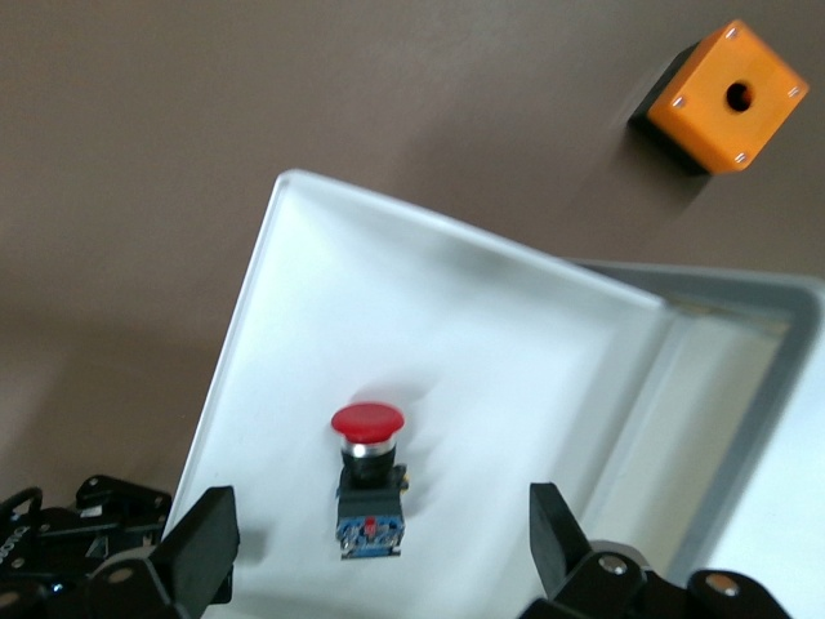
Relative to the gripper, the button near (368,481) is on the left.
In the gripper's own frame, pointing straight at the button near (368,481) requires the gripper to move down.
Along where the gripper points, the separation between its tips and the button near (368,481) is 95 mm.
